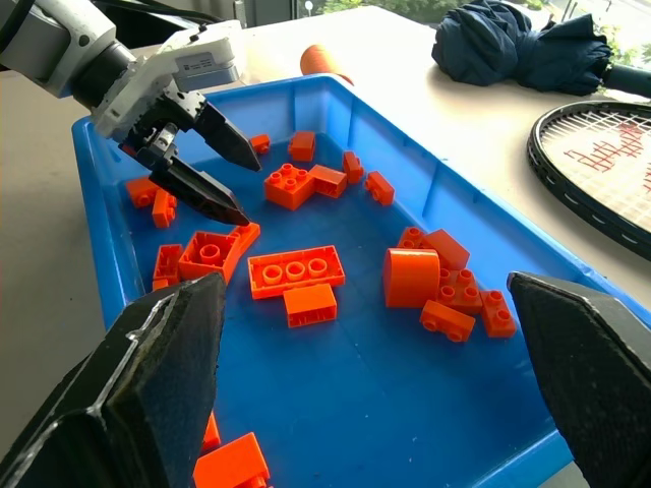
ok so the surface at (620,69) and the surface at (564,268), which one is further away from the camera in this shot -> the surface at (620,69)
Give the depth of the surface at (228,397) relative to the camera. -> 21.4 centimetres
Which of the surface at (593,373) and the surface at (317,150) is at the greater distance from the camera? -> the surface at (317,150)
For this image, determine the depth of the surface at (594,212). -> 32.8 centimetres
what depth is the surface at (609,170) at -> 38.6 centimetres
